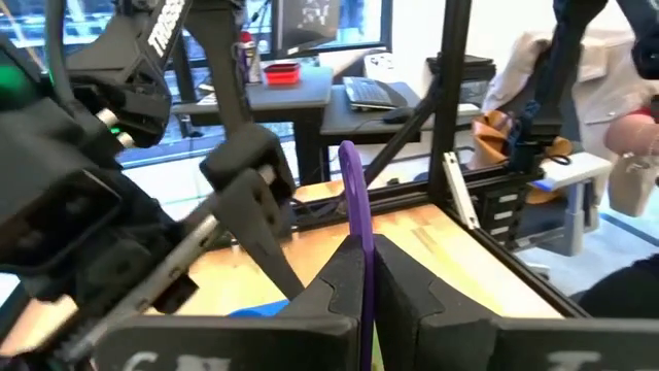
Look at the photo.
<question>Work out how far the surface at [464, 240] is from the camera's viewpoint. Tell me briefly.</question>
<answer>It's 60 centimetres away.</answer>
<question>Camera-to-surface at [47, 149] range? Tell me briefly.</question>
<answer>Roughly 12 centimetres from the viewpoint.</answer>
<question>The surface at [404, 62] vs the surface at [571, 163]: is the first one nearer the camera? Return a boolean.</question>
<answer>False</answer>
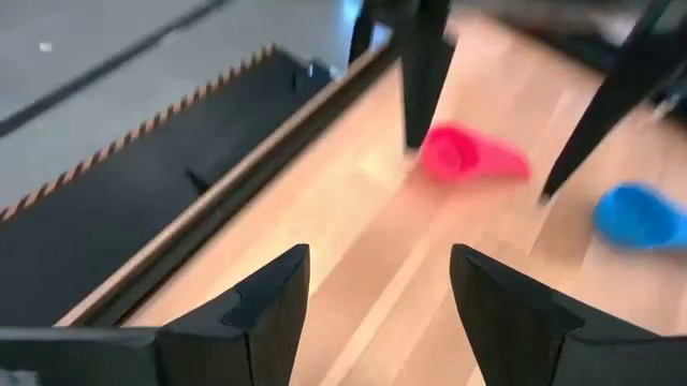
<question>Work out how far the surface at [86, 315] is from the camera's viewpoint. Tell me briefly.</question>
<answer>It's 25 centimetres away.</answer>
<question>Camera-to-surface at [532, 47] range? Tell me briefly.</question>
<answer>Roughly 49 centimetres from the viewpoint.</answer>
<question>The surface at [206, 169] vs the surface at [656, 340]: is the first one nearer the camera? Return a boolean.</question>
<answer>False</answer>
